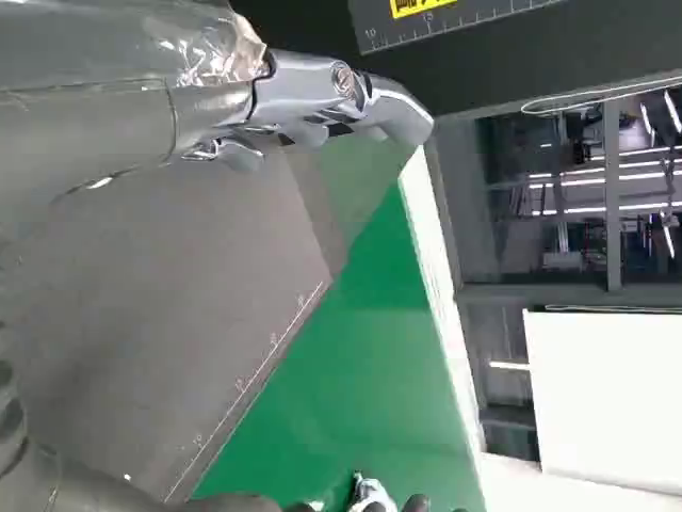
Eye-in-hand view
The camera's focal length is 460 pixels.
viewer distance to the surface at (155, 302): 24.7 cm
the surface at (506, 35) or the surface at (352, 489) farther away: the surface at (352, 489)
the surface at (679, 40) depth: 22.3 cm
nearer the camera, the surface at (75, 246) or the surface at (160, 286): the surface at (75, 246)
